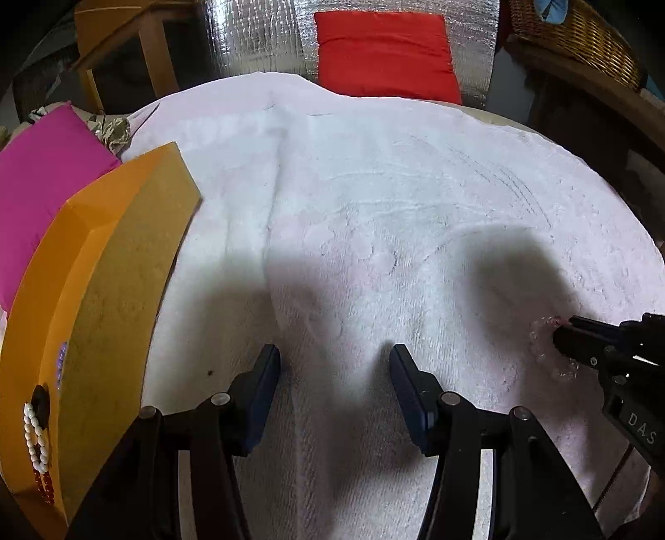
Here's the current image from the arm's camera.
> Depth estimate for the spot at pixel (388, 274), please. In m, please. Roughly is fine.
0.15 metres
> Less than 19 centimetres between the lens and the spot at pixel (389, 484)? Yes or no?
Yes
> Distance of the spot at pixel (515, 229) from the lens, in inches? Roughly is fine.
6 inches
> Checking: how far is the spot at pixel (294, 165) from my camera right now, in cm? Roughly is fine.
22 centimetres
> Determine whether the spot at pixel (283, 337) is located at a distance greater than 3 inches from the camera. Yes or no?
Yes
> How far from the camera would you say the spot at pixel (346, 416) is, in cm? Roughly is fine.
11 centimetres
